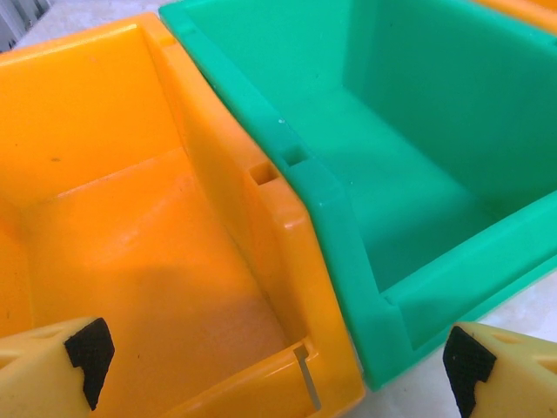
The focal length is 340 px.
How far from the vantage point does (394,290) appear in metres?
0.104

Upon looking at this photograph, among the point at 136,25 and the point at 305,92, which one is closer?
the point at 136,25

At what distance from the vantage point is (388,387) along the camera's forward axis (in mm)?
132

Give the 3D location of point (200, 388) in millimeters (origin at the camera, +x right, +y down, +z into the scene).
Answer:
(-29, 70, 135)

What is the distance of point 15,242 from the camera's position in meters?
0.173

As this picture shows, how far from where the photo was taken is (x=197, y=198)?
191 mm

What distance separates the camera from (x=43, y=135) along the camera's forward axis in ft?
0.569

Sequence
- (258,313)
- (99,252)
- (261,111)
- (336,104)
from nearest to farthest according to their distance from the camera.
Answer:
1. (261,111)
2. (258,313)
3. (99,252)
4. (336,104)

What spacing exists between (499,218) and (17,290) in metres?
0.236

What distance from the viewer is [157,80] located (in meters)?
0.182

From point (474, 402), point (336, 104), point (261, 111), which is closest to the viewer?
point (474, 402)

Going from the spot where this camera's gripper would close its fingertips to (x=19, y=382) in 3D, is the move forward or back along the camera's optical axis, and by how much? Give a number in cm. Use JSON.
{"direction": "back", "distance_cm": 3.0}

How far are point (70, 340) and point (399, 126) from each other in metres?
0.199

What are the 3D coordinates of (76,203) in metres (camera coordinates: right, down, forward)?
(-0.113, -0.005, 0.195)

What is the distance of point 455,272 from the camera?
11.0 cm

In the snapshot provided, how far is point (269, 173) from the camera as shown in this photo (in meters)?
0.101

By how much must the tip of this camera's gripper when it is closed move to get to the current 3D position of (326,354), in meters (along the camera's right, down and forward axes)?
(0.014, 0.005, 0.001)

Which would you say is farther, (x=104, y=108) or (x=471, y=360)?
(x=104, y=108)

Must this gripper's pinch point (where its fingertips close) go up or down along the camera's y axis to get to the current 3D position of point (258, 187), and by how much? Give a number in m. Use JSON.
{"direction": "up", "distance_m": 0.041}

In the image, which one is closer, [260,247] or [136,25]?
[260,247]

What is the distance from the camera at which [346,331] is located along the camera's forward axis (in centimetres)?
9.6

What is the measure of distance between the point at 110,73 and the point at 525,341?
0.631 ft

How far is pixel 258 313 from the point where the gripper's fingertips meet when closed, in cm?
5.8

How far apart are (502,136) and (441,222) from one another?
0.048 m

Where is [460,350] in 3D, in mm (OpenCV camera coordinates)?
(48, 35, 86)

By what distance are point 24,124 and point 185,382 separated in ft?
0.473

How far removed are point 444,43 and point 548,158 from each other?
0.229ft
